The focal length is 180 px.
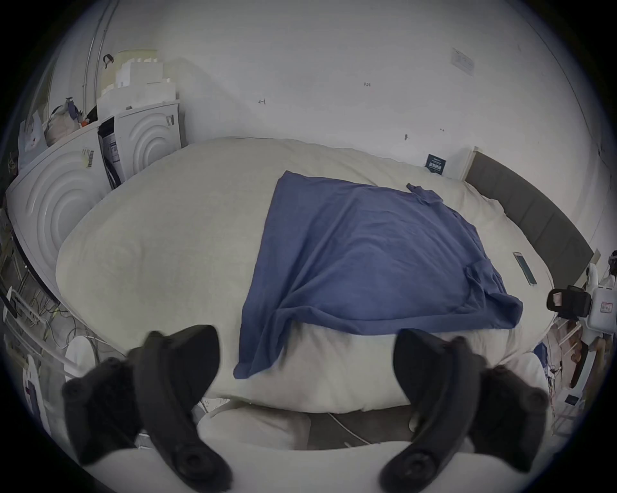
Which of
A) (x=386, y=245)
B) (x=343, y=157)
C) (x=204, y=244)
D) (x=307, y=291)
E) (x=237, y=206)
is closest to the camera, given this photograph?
(x=307, y=291)

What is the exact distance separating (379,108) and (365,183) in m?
0.79

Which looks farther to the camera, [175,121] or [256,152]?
[175,121]

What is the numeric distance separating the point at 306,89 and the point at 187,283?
1.21 metres

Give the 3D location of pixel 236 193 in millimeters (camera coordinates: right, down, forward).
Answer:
(-184, -137, 429)

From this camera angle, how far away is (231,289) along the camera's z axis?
9.42 inches

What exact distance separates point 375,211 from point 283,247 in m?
0.26

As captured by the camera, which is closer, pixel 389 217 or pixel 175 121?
pixel 389 217

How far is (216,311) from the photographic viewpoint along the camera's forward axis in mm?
212

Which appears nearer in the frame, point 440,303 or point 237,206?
point 440,303

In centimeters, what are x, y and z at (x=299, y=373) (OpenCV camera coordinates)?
(-1.1, 14.5, 17.7)

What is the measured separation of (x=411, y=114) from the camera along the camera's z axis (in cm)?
87.5

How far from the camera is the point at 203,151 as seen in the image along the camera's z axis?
72.6 centimetres

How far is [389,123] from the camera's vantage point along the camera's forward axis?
3.095 ft

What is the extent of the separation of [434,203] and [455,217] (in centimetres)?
8.4

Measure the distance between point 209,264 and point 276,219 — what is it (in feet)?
0.52

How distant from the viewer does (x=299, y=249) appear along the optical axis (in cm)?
29.9

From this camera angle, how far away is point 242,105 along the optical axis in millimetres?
913

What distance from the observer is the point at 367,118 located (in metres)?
0.94

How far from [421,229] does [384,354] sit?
0.34 metres

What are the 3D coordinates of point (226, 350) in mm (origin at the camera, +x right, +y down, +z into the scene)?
(-98, 123, 180)

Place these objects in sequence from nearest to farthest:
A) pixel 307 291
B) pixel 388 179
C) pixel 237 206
pixel 307 291
pixel 237 206
pixel 388 179

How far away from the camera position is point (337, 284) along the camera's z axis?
0.844 feet
